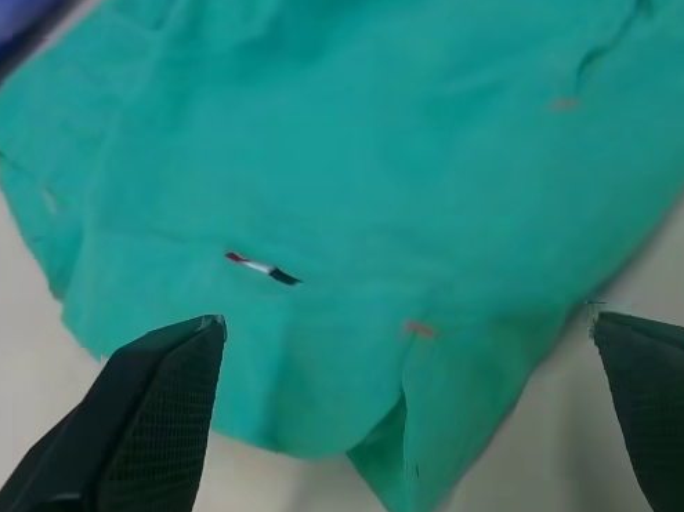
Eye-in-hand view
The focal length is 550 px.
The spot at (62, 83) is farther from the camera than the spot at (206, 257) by 152 mm.
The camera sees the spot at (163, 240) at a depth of 200 mm.
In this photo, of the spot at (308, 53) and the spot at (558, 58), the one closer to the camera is the spot at (558, 58).
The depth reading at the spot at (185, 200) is 213 mm.
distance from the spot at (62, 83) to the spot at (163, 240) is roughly 198 mm
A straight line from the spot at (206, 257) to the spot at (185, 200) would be 38 mm long.
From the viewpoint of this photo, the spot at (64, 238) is 257 mm away.
